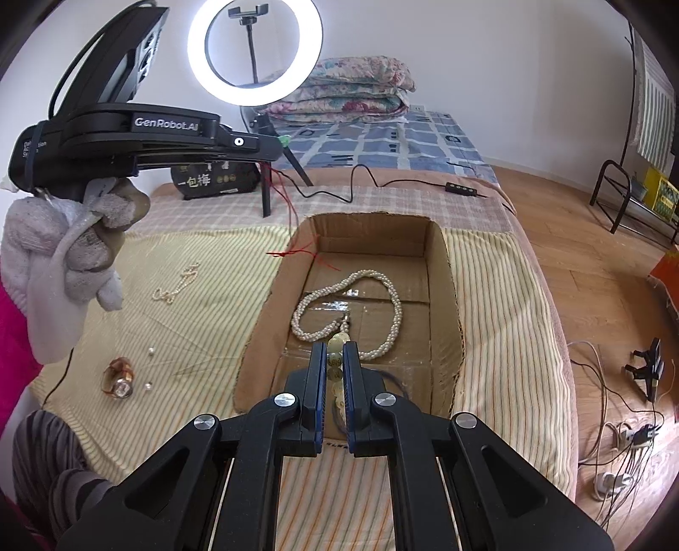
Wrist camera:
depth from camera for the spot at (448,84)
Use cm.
107.5
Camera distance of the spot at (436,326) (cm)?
24.9
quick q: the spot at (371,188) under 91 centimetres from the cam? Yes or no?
Yes.
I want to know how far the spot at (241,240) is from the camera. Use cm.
41.8
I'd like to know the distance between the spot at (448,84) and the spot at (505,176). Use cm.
64.8
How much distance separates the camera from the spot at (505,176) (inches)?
48.6
